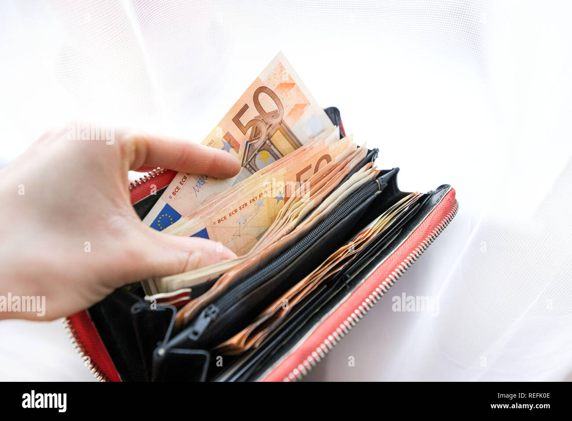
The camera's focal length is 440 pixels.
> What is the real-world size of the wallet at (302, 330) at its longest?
Around 8.2 inches, longest side.
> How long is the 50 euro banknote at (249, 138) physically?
Looks like 5.3 inches.
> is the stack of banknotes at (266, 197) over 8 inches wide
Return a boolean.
False
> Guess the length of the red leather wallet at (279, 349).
close to 8.3 inches
